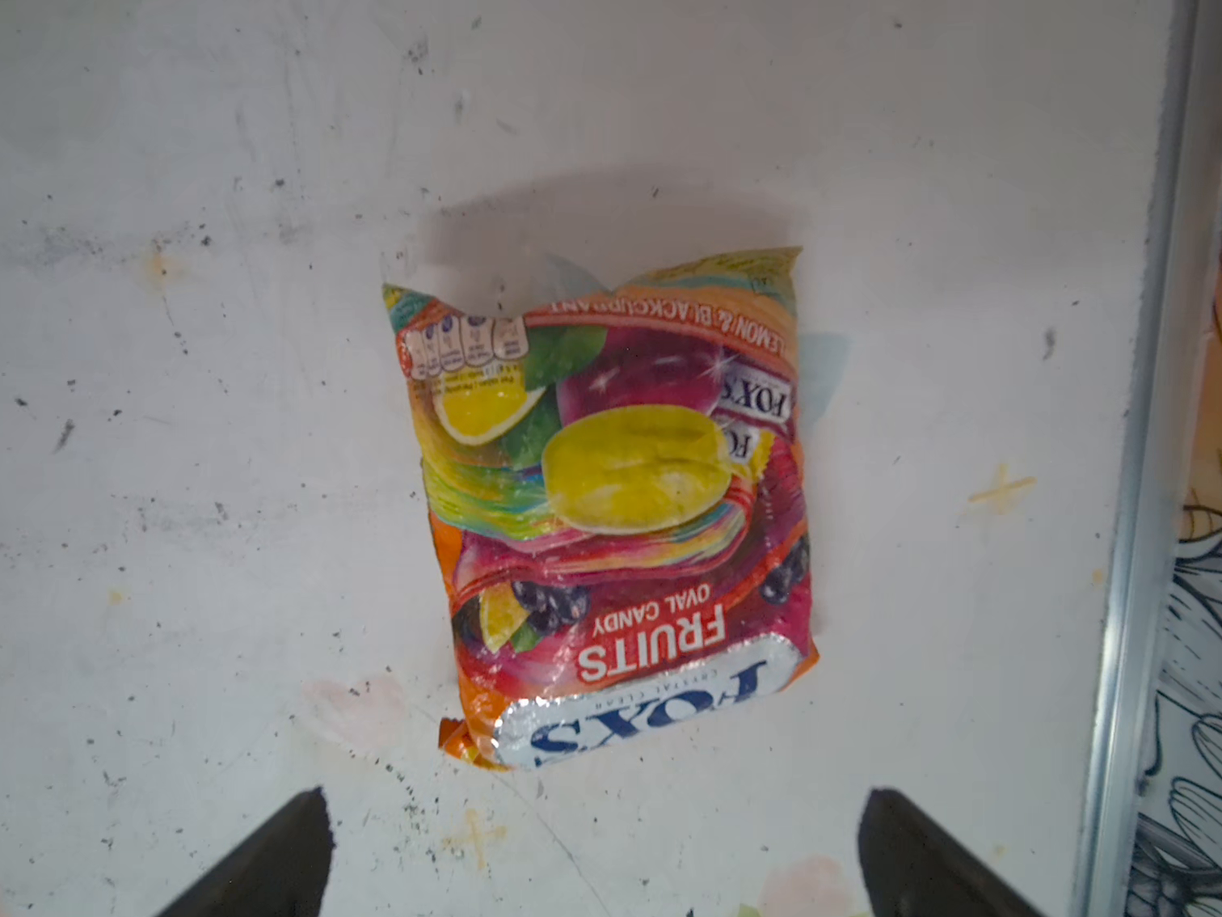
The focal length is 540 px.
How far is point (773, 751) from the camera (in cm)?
21.2
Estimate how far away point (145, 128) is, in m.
0.153
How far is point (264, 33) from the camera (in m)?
0.150
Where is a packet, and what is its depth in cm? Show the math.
Position in the image: (608, 420)
Opposite edges: (593, 294), (635, 735)
Apparent size = sqrt((635 - 593)^2 + (735 - 294)^2) = 443 px
Real size ≈ 11.8 cm
Depth = focal length * real size / apparent size = 540 * 11.8 / 443 = 14.4 cm
